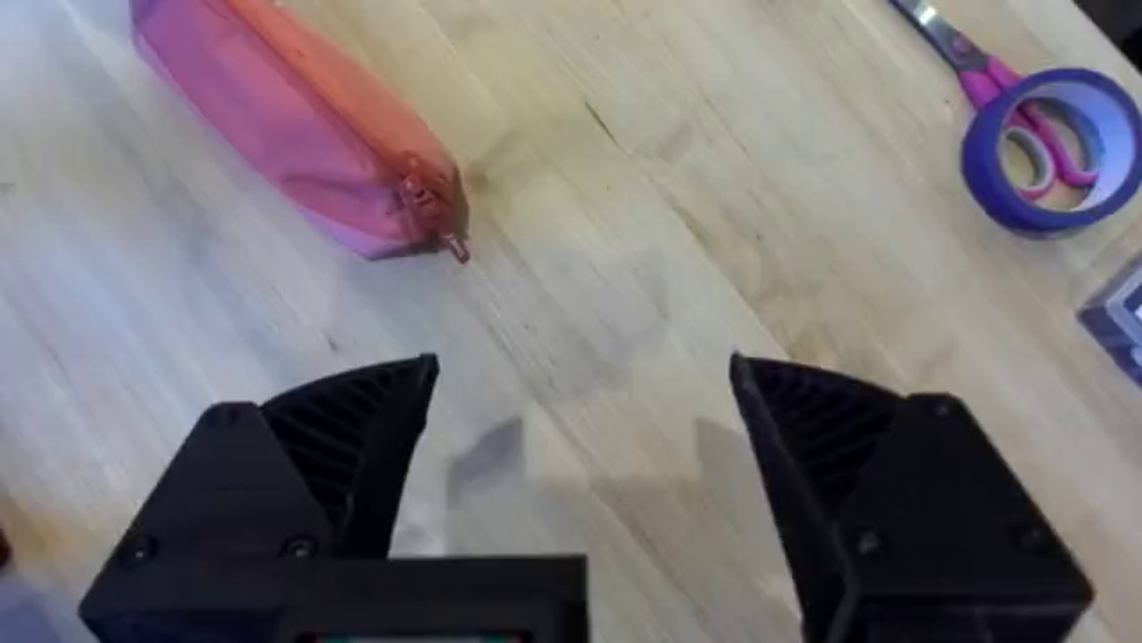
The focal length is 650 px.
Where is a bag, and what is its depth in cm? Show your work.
Location: (323, 131)
Edges: (260, 172), (356, 67)
Size in the image = √((356 − 260)² + (172 − 67)²) = 142 px
True size ≈ 7.8 cm
Depth = focal length × true size ÷ size in the image = 650 × 7.8 ÷ 142 = 35.7 cm
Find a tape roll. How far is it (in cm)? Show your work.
Location: (1100, 108)
Edges: (1051, 70), (1051, 233)
Size in the image = 233 − 70 = 163 px
True size ≈ 9.8 cm
Depth = focal length × true size ÷ size in the image = 650 × 9.8 ÷ 163 = 39.1 cm
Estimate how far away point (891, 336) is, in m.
0.399
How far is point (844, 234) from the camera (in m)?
0.409
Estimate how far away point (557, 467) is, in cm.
37.5
